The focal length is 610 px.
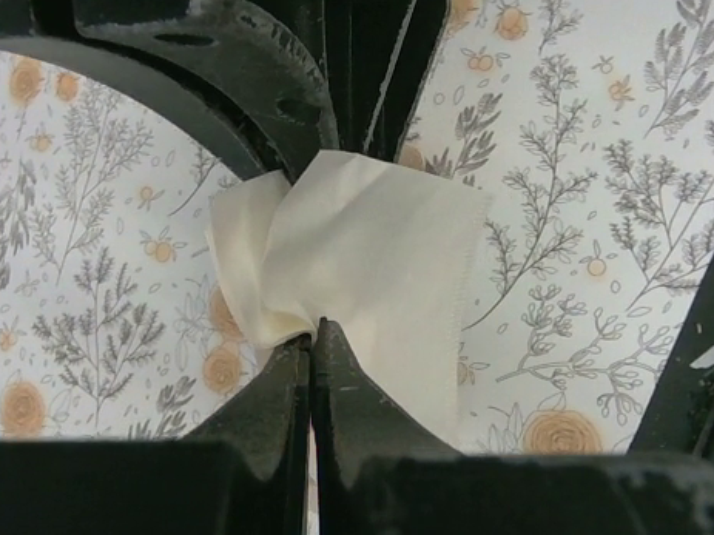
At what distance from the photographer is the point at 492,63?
1.136ft

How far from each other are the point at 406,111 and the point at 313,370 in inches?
3.19

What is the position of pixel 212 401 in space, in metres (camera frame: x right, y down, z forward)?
(-0.091, 0.084, 0.376)

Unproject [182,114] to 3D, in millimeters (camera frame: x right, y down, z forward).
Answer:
(-35, -31, 119)

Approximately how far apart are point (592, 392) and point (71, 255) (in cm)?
34.1

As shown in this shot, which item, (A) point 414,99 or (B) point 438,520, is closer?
(B) point 438,520

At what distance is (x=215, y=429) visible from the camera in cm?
8.3

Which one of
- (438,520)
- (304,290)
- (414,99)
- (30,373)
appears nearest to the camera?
(438,520)

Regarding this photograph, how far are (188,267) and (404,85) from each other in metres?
0.26

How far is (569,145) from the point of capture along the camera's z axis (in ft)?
1.09

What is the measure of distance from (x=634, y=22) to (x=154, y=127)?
29.6 centimetres

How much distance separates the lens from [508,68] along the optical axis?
1.129 ft

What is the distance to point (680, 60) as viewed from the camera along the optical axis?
32.3cm

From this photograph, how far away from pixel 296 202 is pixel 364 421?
0.06 metres

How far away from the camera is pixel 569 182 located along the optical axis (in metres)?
0.33

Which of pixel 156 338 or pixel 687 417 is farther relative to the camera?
pixel 156 338

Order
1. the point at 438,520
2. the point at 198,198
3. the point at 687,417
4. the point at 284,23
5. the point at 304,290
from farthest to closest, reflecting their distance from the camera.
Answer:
the point at 198,198
the point at 687,417
the point at 304,290
the point at 284,23
the point at 438,520

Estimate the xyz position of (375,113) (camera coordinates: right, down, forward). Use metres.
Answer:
(0.004, -0.036, 0.143)

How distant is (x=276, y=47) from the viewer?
8.9cm

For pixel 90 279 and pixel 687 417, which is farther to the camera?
pixel 90 279

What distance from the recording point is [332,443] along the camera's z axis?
79 mm

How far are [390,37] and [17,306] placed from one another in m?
0.39

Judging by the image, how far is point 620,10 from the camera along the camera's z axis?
33.1cm
